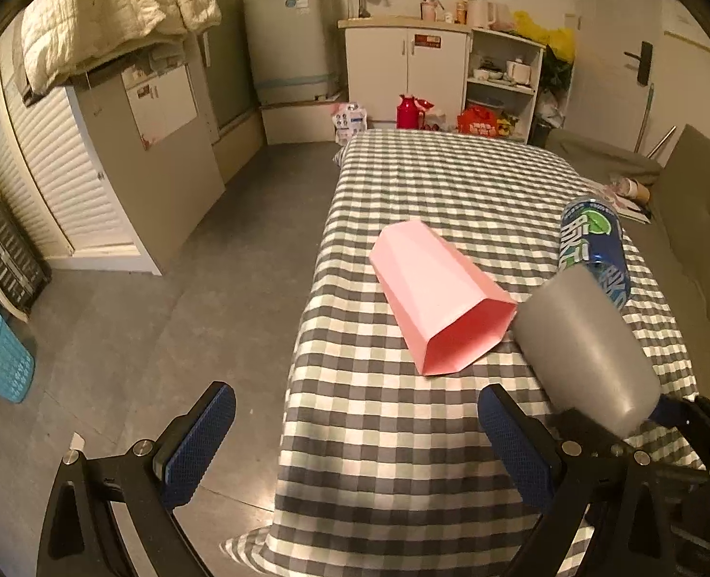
**Question:** Estimate the camera's range to the spot at <571, 263>.
**Answer:** 7.3 inches

**Question:** How far does the camera sit from the spot at <328, 460>?
**Answer:** 5.9 inches

**Question:** If I drew a straight line from the spot at <266, 440> to the spot at <328, 460>, how long would it be?
**Answer:** 22.2 inches

**Question:** which one closer to camera, the spot at <137, 250> or the spot at <205, 116>?
**Answer:** the spot at <137, 250>

**Question:** Compute the depth of the spot at <272, 195> in camera coordinates.
**Answer:** 51.7 inches

**Question:** Depth-wise, the spot at <324, 478> or the spot at <266, 440>: which comes first?
**Answer:** the spot at <324, 478>

**Question:** So how far is the spot at <137, 250> from the spot at <324, 478>?
**Answer:** 47.8 inches

